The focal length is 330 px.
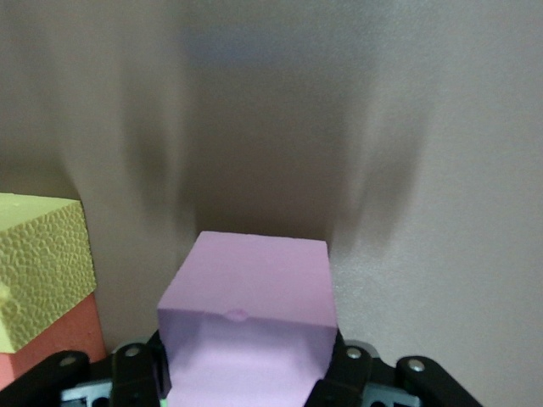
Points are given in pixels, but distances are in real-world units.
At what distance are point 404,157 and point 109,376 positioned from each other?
0.146 m

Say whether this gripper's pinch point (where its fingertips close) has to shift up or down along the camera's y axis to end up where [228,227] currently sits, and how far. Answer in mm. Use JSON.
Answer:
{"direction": "up", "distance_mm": 51}

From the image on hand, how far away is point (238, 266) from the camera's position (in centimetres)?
13.7

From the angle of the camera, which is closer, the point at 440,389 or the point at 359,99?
the point at 440,389

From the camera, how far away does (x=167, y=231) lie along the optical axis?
18.5 centimetres

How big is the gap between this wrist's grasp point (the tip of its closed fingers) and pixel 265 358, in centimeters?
5.1

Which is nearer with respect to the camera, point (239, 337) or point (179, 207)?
point (239, 337)

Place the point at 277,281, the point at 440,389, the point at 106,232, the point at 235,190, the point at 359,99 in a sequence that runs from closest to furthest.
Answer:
the point at 440,389
the point at 277,281
the point at 359,99
the point at 235,190
the point at 106,232

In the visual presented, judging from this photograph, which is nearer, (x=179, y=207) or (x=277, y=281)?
(x=277, y=281)

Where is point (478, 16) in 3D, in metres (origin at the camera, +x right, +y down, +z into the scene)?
(0.083, -0.077, 0.132)

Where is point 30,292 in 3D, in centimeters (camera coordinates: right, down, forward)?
(-11.9, 4.2, 16.0)

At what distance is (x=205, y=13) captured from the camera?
148 mm

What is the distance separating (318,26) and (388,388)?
14.2 centimetres

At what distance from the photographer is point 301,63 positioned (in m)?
0.148

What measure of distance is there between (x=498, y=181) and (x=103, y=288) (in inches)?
8.93

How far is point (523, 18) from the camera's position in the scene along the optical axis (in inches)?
5.13

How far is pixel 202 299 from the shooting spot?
0.116 m

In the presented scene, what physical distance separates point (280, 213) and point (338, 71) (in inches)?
2.88

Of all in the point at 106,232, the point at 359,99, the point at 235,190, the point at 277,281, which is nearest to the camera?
the point at 277,281

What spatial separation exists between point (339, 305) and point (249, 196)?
0.258 feet

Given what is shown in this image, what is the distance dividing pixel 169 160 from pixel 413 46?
127mm

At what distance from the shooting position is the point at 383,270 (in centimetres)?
17.2

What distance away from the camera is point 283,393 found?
12.0 cm

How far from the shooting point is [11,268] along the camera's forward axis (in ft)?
0.489

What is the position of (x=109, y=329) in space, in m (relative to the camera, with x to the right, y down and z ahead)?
(-0.108, 0.081, 0.215)

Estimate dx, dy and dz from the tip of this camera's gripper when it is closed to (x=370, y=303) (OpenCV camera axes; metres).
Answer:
(0.063, -0.010, 0.015)

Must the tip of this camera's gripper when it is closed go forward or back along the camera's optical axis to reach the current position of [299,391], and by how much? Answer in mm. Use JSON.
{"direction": "back", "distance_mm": 45}
